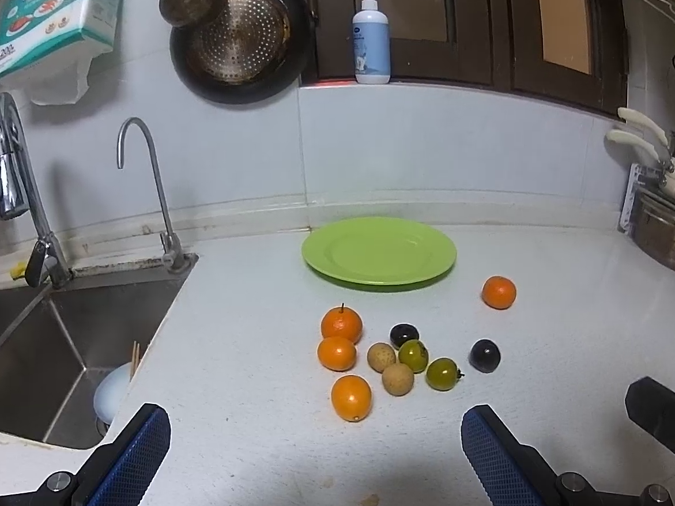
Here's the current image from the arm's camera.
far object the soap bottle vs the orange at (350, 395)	soap bottle
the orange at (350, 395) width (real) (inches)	1.2
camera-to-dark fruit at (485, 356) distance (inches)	11.5
